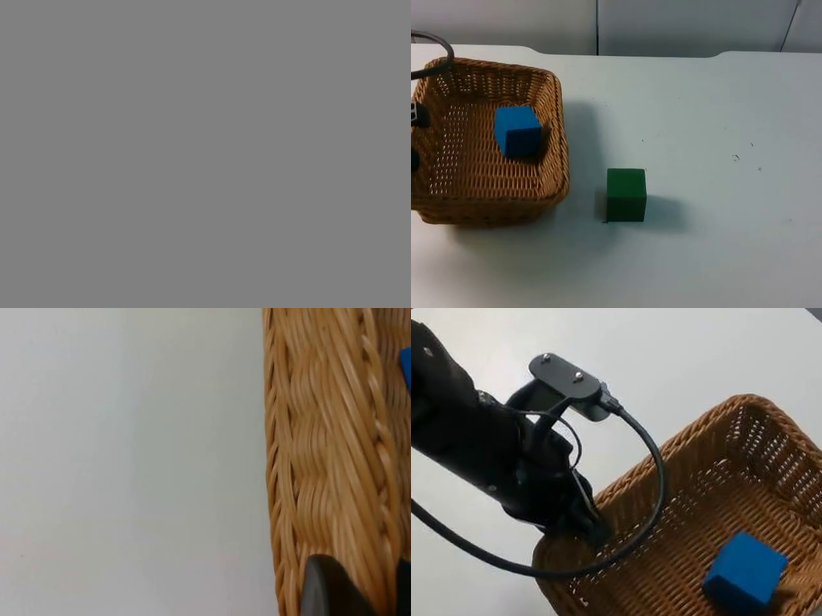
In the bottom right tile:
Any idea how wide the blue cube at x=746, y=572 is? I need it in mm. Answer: 60 mm.
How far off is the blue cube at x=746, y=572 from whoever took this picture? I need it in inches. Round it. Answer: 22 in.
